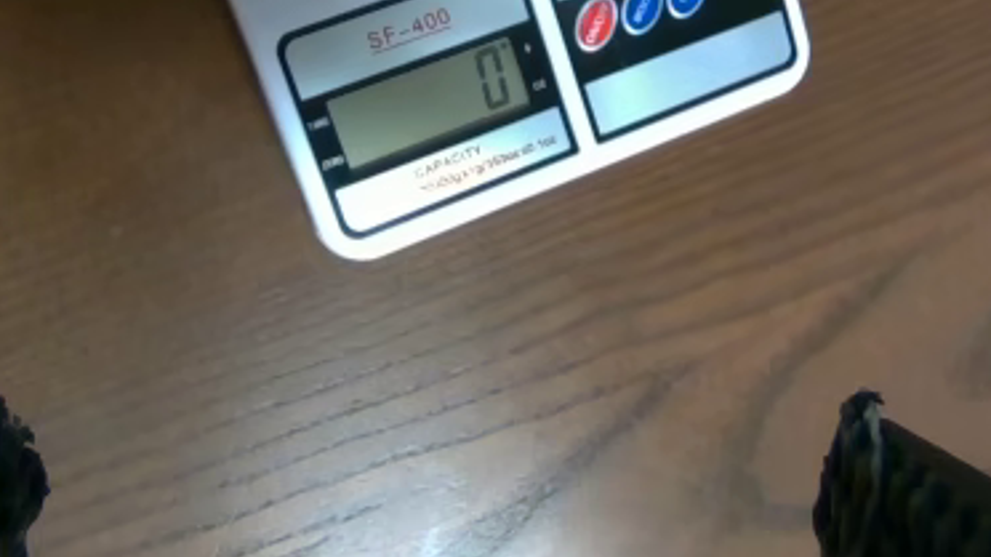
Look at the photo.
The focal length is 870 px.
the display breadth ... 2 cm.
approx. length of the display ... 5 cm.
